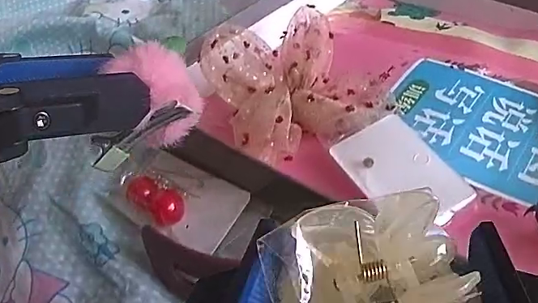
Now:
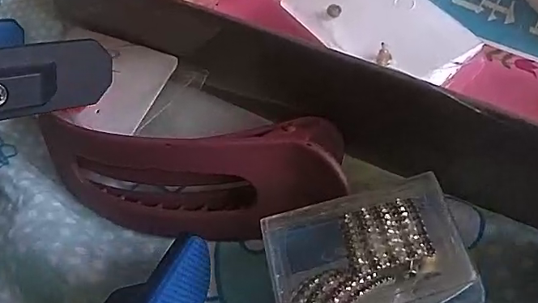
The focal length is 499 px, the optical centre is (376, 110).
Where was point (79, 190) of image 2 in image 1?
[174, 285]
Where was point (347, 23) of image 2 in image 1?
[377, 174]
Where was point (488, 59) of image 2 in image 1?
[481, 203]
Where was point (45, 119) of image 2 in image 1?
[147, 231]
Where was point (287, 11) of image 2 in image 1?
[334, 159]
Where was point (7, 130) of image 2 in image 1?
[109, 230]
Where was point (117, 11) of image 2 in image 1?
[202, 152]
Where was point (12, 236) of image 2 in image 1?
out of view
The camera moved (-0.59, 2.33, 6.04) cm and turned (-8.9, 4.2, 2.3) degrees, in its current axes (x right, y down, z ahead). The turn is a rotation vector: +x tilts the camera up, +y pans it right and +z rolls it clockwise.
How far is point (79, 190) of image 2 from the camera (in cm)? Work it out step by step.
Same point in image 1: (174, 285)
Lens distortion: too large to triangulate
Depth by eye ≈ 12.9 cm
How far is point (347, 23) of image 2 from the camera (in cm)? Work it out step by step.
Same point in image 1: (377, 174)
Lens distortion: small
Corrected for the turn = (377, 174) rotated by (8.9, -4.2, -2.3) degrees = (341, 97)
Shift in y = 97 - 23 = 74 px
Pixels from centre = 97 - 110 = -13 px
Depth = (focal length * move down - pixels from centre * move ahead) / shift = (499 * 2.33 - (-13) * 6.04) / 74 = (1162.67 - (-78.52)) / 74 = 1241.19 / 74 = 16.8 cm
